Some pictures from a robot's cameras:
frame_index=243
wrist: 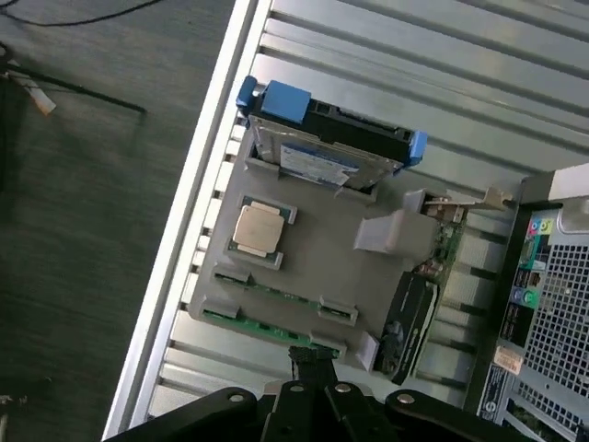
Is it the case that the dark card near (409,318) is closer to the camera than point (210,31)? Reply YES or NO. YES
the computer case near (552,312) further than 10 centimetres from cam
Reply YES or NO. YES
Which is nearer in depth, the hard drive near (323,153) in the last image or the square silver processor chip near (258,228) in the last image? The hard drive
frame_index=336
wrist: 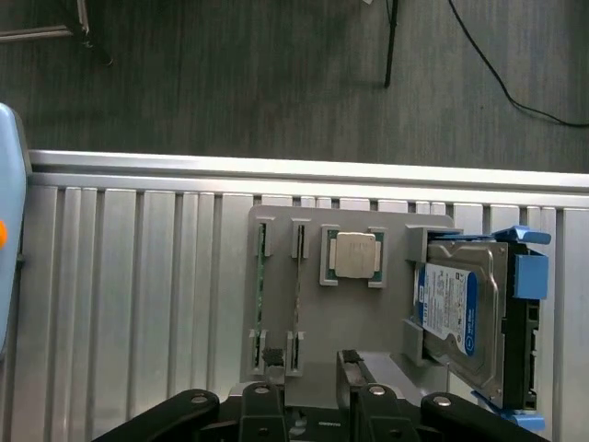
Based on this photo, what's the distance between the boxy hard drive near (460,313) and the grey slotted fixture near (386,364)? 10.1 centimetres
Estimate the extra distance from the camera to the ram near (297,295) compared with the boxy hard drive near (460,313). 8.8 centimetres
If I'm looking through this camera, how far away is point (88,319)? 35.8 centimetres
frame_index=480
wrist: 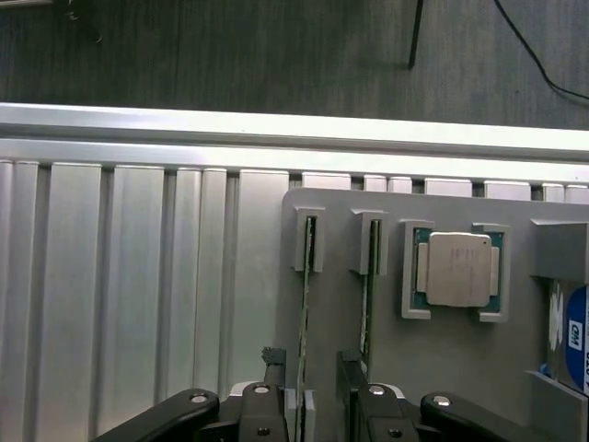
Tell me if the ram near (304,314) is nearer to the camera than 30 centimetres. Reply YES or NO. YES
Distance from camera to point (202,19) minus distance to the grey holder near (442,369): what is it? 85.9 centimetres
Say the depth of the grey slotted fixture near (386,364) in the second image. 33.5 centimetres
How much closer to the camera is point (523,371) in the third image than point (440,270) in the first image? 7.9 centimetres
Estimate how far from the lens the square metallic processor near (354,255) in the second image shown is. 34.9 centimetres
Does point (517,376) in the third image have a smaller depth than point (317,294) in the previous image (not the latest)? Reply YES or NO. YES
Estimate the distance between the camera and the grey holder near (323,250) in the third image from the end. 36.7 centimetres
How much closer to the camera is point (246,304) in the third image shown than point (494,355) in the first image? 13.2 centimetres
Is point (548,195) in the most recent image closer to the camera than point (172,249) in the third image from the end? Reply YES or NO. YES
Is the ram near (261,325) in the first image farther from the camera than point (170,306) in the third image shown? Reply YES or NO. YES
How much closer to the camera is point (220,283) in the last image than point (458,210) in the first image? 6.9 centimetres
